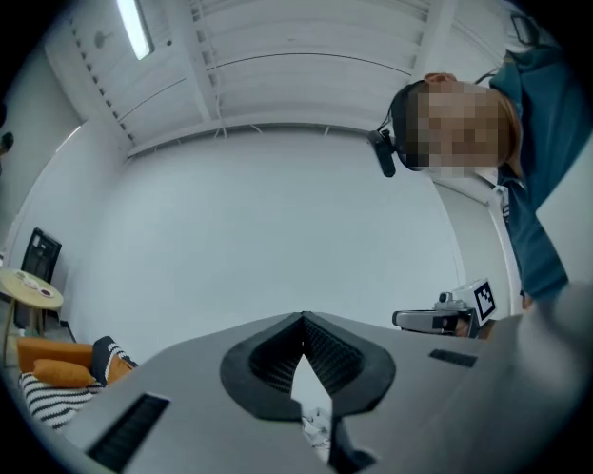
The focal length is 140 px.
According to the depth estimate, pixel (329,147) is 1029mm from the camera.
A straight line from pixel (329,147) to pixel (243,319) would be 1282mm long.
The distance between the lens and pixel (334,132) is 1142mm.
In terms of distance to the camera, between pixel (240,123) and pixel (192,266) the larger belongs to pixel (240,123).
